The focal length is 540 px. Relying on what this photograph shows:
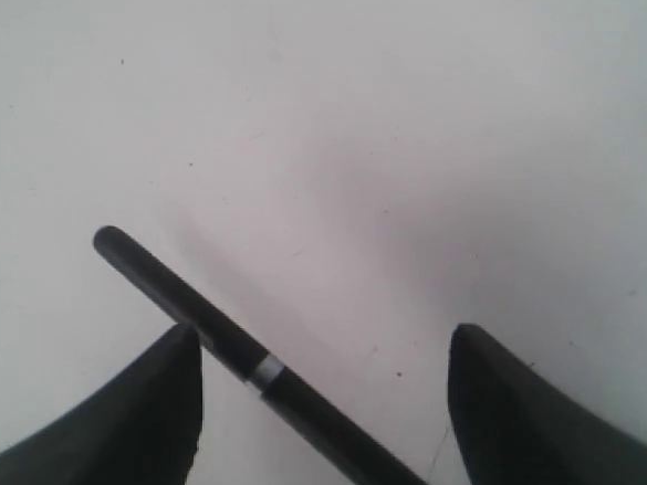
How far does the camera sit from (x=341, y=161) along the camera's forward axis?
192 mm

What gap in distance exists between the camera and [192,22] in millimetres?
220

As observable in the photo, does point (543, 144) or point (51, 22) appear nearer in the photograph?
point (543, 144)

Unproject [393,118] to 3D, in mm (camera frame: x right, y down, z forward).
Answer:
(26, -45, 198)

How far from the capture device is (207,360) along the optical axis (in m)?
0.170

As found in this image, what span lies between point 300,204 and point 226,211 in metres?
0.026

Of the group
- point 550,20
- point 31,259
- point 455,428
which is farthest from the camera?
point 550,20

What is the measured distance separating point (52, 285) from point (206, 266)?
0.051 meters

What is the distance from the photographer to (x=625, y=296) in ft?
0.554

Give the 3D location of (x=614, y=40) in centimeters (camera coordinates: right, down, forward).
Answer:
(11.0, -7.6, 20.5)

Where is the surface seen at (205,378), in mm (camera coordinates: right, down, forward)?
(-36, 41, 168)

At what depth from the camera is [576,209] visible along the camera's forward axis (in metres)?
0.181

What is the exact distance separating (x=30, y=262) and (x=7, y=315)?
0.018 metres

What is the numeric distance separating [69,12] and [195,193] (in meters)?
0.107

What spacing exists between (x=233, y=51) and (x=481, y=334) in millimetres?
155

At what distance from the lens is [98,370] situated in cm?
17.1

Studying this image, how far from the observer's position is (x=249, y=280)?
0.178m

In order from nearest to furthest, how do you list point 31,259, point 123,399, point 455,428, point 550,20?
point 123,399 → point 455,428 → point 31,259 → point 550,20

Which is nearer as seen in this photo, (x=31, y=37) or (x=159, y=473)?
(x=159, y=473)

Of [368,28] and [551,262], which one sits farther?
[368,28]

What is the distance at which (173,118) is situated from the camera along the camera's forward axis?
203 millimetres

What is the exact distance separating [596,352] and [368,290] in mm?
69

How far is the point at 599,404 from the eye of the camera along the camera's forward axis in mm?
158
